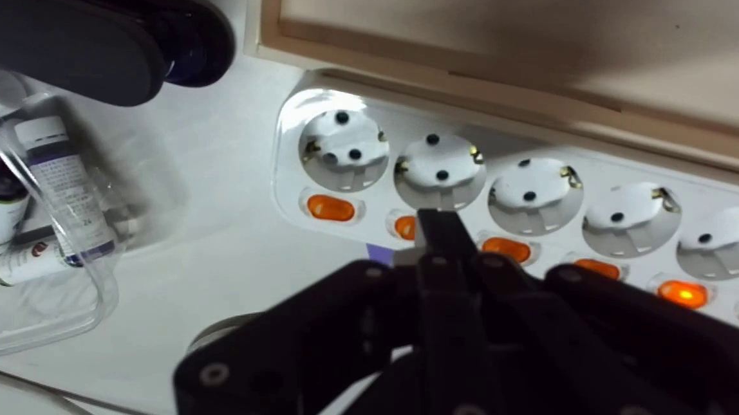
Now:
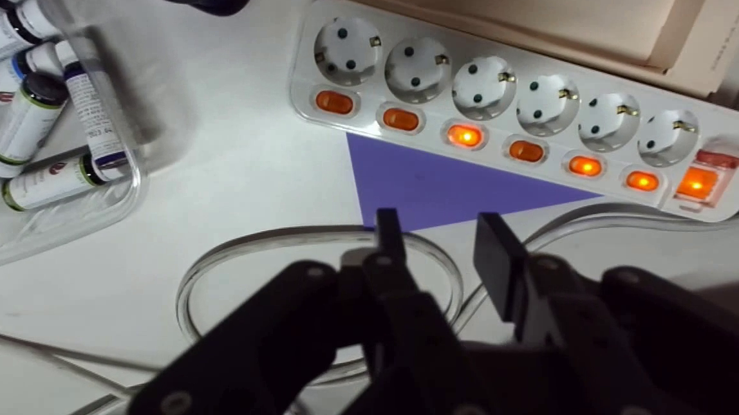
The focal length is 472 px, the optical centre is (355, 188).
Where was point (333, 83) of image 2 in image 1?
[326, 189]
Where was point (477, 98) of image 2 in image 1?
[529, 195]
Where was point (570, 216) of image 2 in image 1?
hidden
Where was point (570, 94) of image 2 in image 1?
[668, 195]
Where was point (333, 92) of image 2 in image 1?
[328, 196]
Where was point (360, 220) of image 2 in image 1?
hidden
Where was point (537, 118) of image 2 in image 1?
[615, 223]
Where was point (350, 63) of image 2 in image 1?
[354, 152]
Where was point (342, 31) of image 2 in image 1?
[342, 115]
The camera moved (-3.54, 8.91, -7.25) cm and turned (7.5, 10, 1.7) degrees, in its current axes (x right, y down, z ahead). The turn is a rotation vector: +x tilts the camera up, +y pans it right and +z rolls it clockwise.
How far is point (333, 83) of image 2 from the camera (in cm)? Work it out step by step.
Match in image 1: (326, 189)
Lens distortion: small
Corrected for the turn = (326, 189) rotated by (-7.5, -10, -1.7) degrees = (242, 254)
Disparity in y = 254 − 83 = 171 px
Pixels from centre = 254 − 188 = 66 px
Depth = (focal length × move down − pixels from centre × move ahead) ÷ disparity = (472 × 8.91 − 66 × (-7.25)) ÷ 171 = (4205.52 − (-478.5)) ÷ 171 = 4684.02 ÷ 171 = 27.4 cm
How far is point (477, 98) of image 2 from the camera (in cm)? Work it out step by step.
Match in image 1: (529, 195)
Lens distortion: small
Corrected for the turn = (529, 195) rotated by (-7.5, -10, -1.7) degrees = (442, 252)
Disparity in y = 252 − 98 = 154 px
Pixels from centre = 252 − 188 = 64 px
Depth = (focal length × move down − pixels from centre × move ahead) ÷ disparity = (472 × 8.91 − 64 × (-7.25)) ÷ 154 = (4205.52 − (-464)) ÷ 154 = 4669.52 ÷ 154 = 30.3 cm
